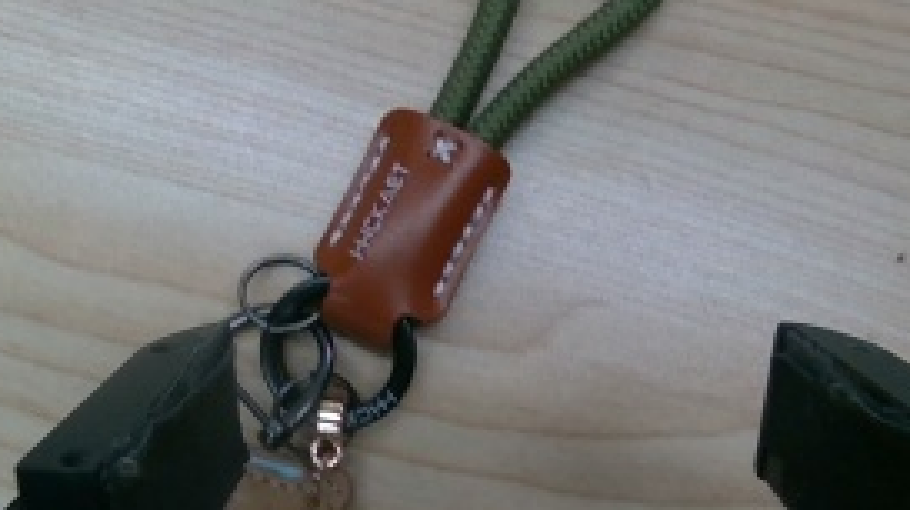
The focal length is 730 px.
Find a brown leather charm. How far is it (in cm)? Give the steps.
Location: (398, 248)
Edge pixels: (353, 334), (456, 128)
Apparent span = sqrt((456 - 353)^2 + (334 - 128)^2) = 230 px
Physical span: about 3.9 cm
Depth = focal length * physical span / apparent span = 730 * 3.9 / 230 = 12.4 cm
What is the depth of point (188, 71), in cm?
13.4
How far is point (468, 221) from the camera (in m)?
0.124
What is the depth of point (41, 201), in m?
0.133
